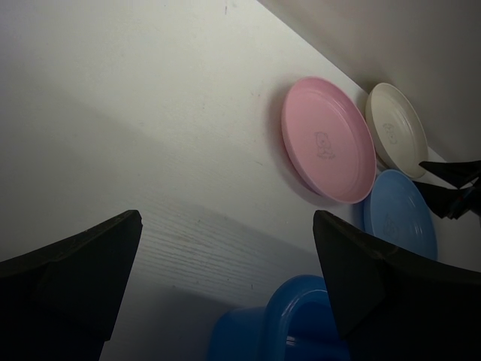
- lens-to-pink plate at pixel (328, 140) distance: 0.457 metres
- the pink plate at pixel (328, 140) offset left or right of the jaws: 0.141 metres right
